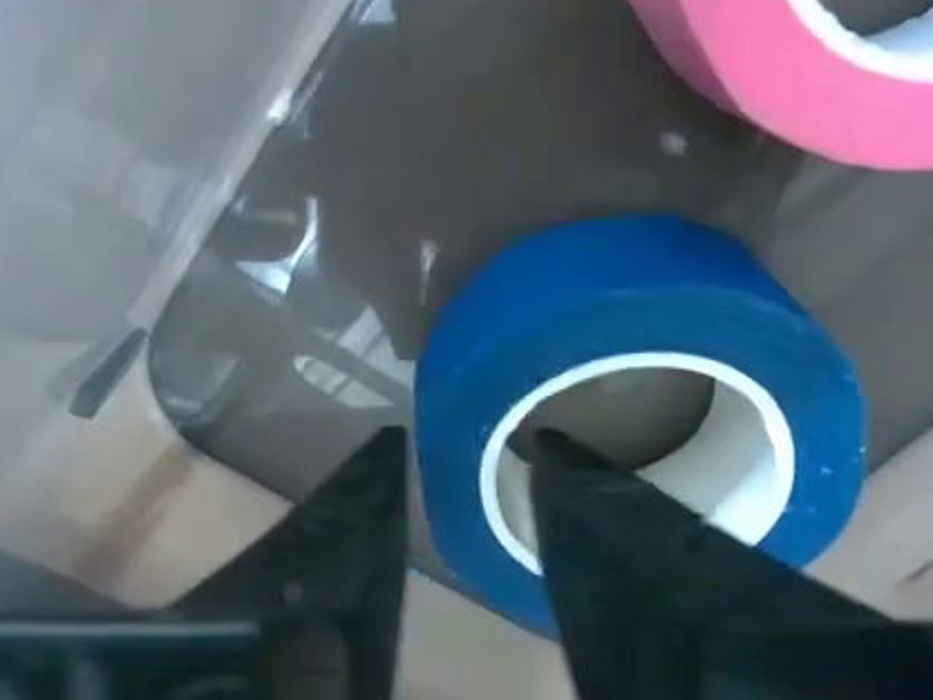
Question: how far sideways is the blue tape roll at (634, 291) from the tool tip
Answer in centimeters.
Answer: 2.0 cm to the right

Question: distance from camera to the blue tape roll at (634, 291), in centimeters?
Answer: 9.1 cm

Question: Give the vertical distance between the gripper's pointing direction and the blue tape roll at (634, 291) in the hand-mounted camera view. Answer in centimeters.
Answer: 3.0 cm up

